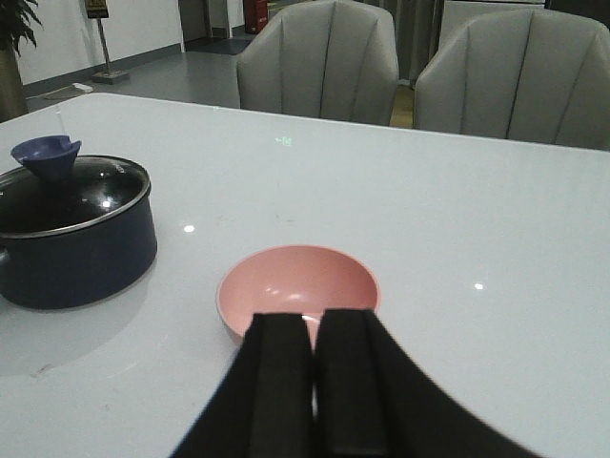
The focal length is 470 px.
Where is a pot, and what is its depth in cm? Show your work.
Location: (79, 240)
Endpoints: (78, 142), (78, 304)
Apparent size = 304 - 142 = 162 px
Physical size ~ 15.6 cm
Depth = focal length * physical size / apparent size = 470 * 15.6 / 162 = 45.3 cm
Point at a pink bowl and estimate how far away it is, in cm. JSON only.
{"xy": [306, 281], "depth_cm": 44.1}
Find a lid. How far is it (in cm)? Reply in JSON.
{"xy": [105, 185], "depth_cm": 47.4}
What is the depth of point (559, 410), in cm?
35.4
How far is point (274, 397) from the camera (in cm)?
7.9
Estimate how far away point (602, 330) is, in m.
0.426
